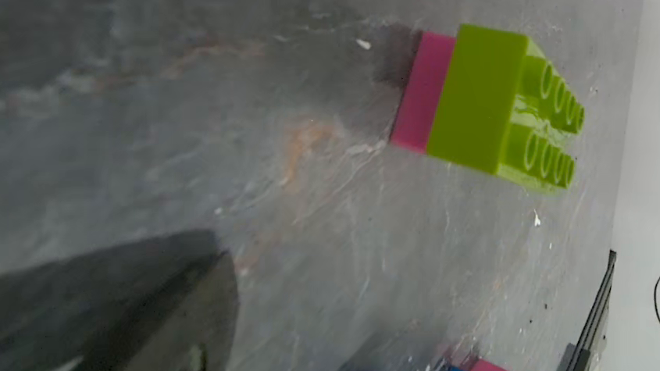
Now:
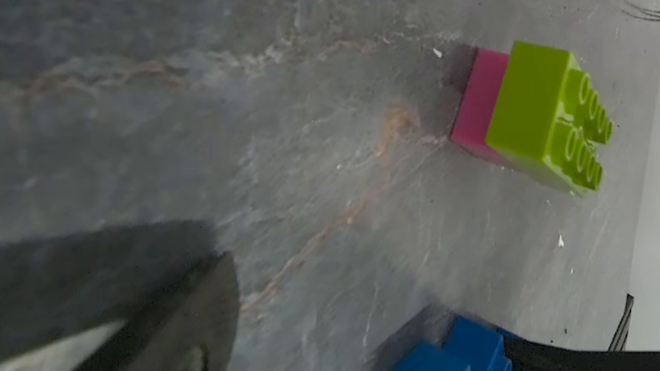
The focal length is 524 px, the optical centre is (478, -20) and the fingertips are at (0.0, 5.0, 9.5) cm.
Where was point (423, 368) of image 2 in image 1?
out of view
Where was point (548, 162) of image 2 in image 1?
[504, 173]
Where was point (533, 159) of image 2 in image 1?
[486, 171]
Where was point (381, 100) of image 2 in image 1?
[281, 115]
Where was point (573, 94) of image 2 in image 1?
[533, 87]
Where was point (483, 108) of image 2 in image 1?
[424, 109]
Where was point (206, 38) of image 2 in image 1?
out of view
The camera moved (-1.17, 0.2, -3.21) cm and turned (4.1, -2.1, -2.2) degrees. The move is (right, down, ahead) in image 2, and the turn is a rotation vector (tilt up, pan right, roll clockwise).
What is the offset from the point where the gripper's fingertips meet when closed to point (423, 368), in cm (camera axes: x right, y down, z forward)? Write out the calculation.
Same point in image 1: out of view, so can't triangulate
Depth by eye: about 16.3 cm
Right of the camera: about -1.7 cm
Down from the camera: about 11.3 cm
Offset = (right, down, depth) - fingertips = (-1.7, 11.3, 16.3) - (0.0, 5.0, 9.5) = (-1.7, 6.3, 6.8) cm
Between the fingers? no
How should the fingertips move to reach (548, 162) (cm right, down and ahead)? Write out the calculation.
Same point in image 1: (504, 173)
Lens distortion: small
Corrected for the turn = (504, 173) rotated by (-4.1, 2.1, 2.2) degrees = (516, 219)
Parallax in y = 219 - 162 = 57 px
Pixels from centre = 219 - (-20) = 239 px
Depth = (focal length * move down - pixels from centre * move ahead) / parallax = (524 * 0.2 - 239 * (-3.21)) / 57 = (104.8 - (-767.19)) / 57 = 871.99 / 57 = 15.3 cm
Right of the camera: about 2.1 cm
Down from the camera: about 5.0 cm
Offset = (right, down, depth) - fingertips = (2.1, 5.0, 15.3) - (0.0, 5.0, 9.5) = (2.1, 0.0, 5.8) cm
Between the fingers? no
